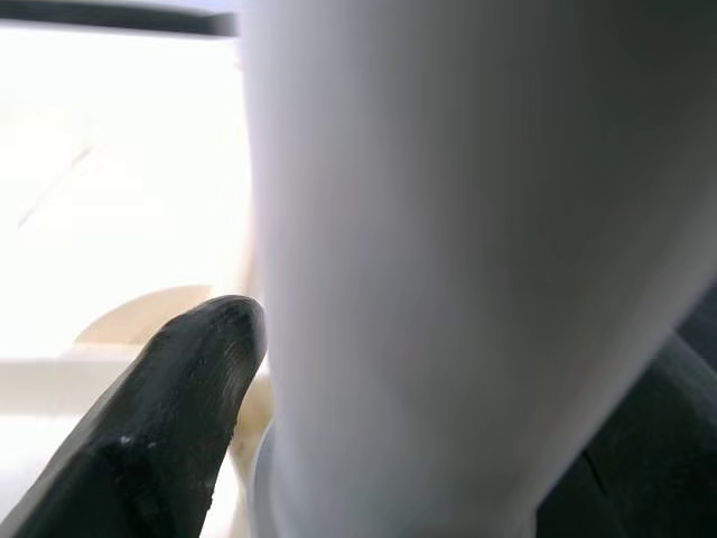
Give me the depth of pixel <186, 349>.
69 millimeters
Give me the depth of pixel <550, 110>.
37 millimeters
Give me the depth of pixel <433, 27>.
37 millimeters
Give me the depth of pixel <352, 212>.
48 millimeters
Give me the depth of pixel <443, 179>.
42 millimeters
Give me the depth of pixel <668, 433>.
58 millimeters
